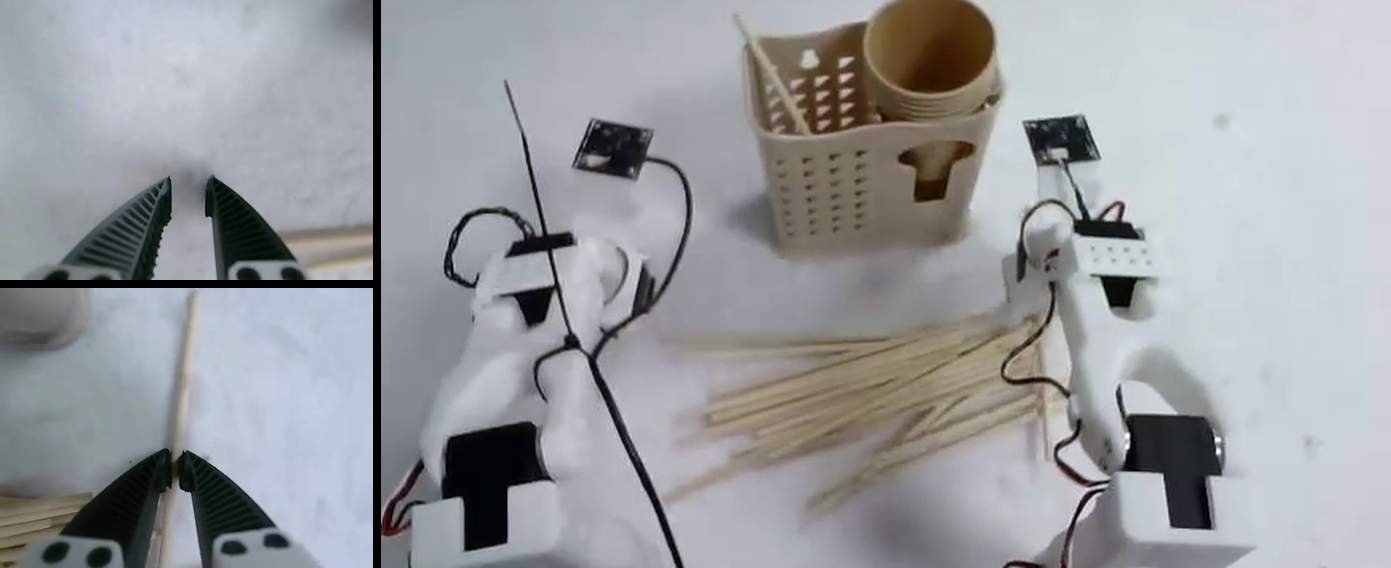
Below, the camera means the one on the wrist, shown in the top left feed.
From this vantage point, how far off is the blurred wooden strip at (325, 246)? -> Seen from the camera, the blurred wooden strip at (325, 246) lies at a depth of 14.5 cm.
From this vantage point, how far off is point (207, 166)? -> Seen from the camera, point (207, 166) lies at a depth of 14.7 cm.
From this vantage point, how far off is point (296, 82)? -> Seen from the camera, point (296, 82) lies at a depth of 13.4 cm.
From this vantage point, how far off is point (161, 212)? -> Seen from the camera, point (161, 212) lies at a depth of 11.5 cm.
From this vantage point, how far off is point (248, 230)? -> Seen from the camera, point (248, 230) lies at a depth of 9.7 cm.
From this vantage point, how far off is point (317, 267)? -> Seen from the camera, point (317, 267) lies at a depth of 14.8 cm.
